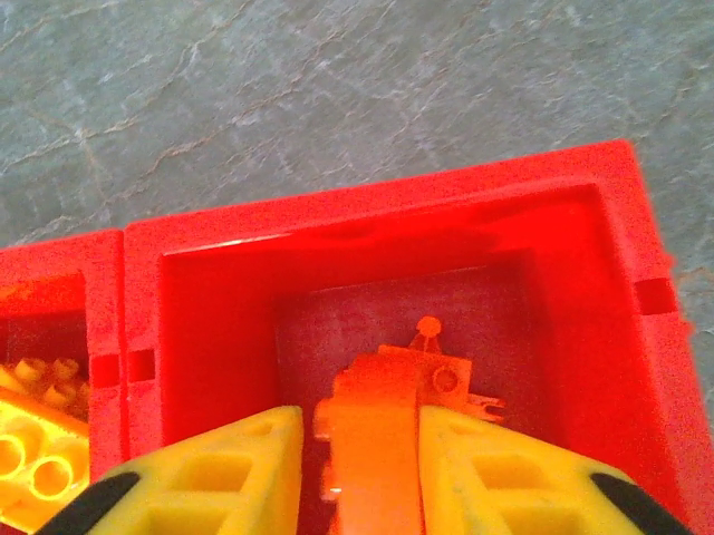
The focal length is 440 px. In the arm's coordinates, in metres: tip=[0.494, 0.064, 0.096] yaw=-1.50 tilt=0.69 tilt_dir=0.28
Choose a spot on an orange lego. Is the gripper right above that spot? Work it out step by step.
Orange lego: pixel (374, 428)
Where the gripper would land: (363, 427)
Gap right in the image ≈ 0.002 m
Gap up in the image ≈ 0.000 m
Image right, in the arm's axes = (cos(yaw), sin(yaw)) = (cos(-1.50), sin(-1.50)) = (0.071, -0.997)
Image up, in the arm's axes = (-sin(yaw), cos(yaw)) = (0.997, 0.071)
Move = gap right * image right + gap up * image up = 0.002 * (0.071, -0.997) + 0.000 * (0.997, 0.071) = (0.000, -0.002) m
New position = tip + move = (0.494, 0.064) + (0.000, -0.002) = (0.494, 0.062) m
Distance to move = sqrt(0.000^2 + (-0.002)^2) = 0.002 m
Lined up (within 0.02 m)? 0.002 < 0.02, so yes
